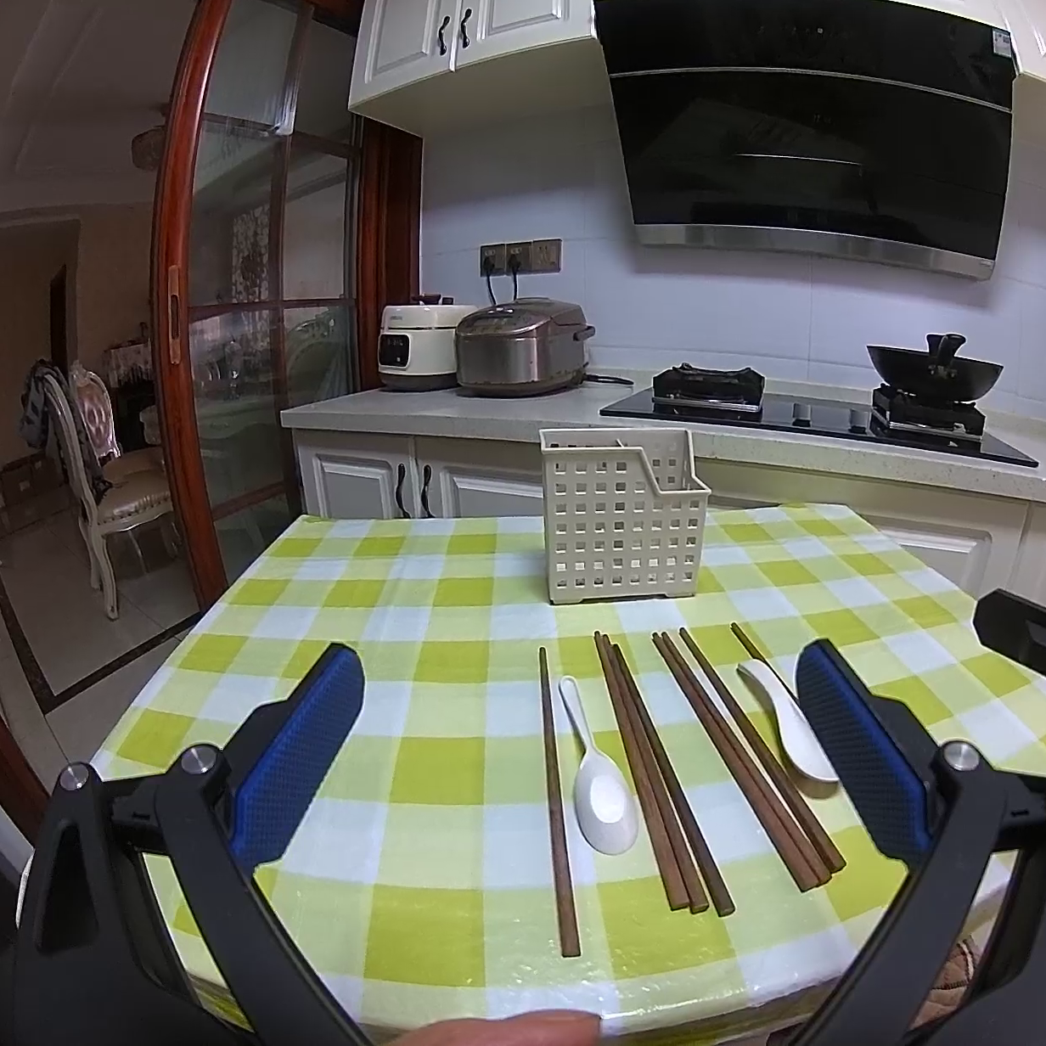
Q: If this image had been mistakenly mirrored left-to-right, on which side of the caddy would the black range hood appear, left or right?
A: left
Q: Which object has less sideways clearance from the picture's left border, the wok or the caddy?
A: the caddy
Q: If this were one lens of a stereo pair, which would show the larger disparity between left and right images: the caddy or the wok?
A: the caddy
